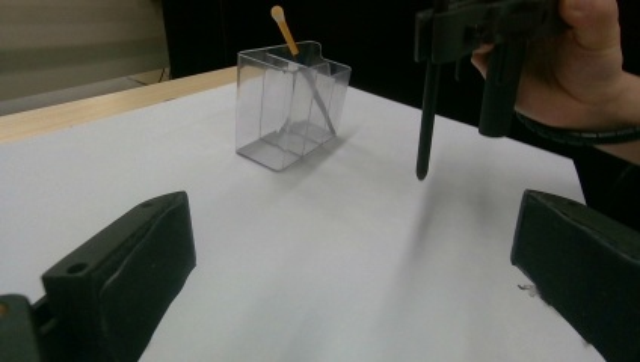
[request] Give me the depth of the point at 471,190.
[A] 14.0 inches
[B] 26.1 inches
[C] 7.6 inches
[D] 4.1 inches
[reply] A
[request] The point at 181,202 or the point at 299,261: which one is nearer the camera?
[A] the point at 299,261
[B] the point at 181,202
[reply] B
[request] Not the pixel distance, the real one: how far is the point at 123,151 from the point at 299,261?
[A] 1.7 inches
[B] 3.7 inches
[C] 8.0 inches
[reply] C
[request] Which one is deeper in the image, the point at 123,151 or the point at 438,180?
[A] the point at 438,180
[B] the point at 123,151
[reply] A
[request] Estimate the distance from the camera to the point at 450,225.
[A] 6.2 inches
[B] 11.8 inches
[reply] B
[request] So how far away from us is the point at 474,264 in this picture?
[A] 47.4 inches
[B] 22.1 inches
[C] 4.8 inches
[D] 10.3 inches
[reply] D
